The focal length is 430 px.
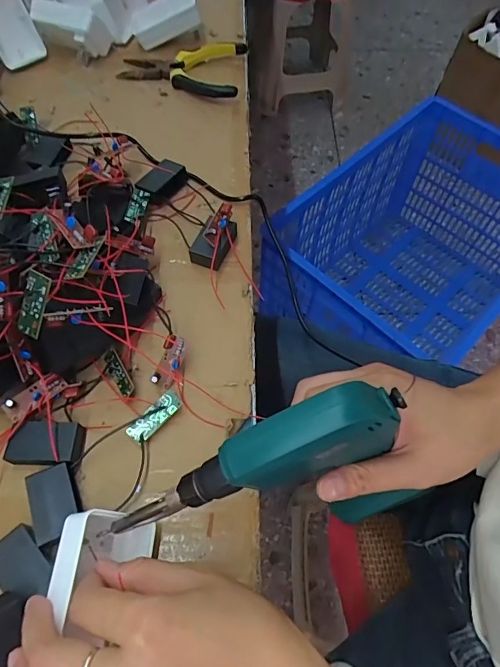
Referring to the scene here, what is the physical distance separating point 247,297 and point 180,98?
299 millimetres

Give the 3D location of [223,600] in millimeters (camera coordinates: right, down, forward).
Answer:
(-14, 136, 221)

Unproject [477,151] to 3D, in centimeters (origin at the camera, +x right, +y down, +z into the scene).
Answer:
(58.6, -47.0, 111.8)

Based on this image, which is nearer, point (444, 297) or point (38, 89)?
point (38, 89)

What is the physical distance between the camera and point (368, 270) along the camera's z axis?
52.70 inches

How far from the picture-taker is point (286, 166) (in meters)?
1.547

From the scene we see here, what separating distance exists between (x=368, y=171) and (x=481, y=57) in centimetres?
51.6

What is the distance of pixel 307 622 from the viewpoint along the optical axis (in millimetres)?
795

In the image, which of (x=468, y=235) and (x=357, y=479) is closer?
(x=357, y=479)

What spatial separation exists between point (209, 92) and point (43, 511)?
47.6 centimetres

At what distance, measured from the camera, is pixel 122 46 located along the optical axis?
568 mm

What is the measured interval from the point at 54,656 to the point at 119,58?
24.61 inches

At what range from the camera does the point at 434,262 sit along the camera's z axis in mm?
1350

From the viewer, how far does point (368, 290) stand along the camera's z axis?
1.307 metres

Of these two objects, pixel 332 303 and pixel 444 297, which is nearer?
pixel 332 303

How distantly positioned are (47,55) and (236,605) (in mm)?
654

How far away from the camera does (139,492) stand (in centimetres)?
31.4

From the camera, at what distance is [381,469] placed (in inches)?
10.14

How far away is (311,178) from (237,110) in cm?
103.3

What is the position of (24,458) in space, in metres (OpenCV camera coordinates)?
(-0.162, 0.090, 0.312)

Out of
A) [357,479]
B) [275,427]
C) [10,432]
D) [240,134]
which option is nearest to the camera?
[275,427]

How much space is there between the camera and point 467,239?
4.260ft

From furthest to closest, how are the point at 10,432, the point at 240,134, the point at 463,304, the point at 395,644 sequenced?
the point at 463,304
the point at 240,134
the point at 395,644
the point at 10,432
